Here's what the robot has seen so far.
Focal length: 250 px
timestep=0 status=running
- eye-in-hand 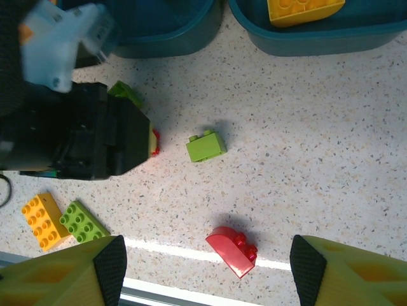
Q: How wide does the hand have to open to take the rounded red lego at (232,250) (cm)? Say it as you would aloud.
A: three centimetres
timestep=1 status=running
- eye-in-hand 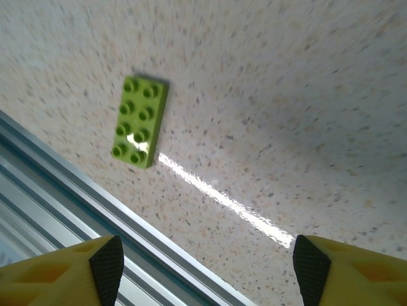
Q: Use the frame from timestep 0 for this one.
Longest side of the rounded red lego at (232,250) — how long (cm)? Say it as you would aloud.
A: five centimetres
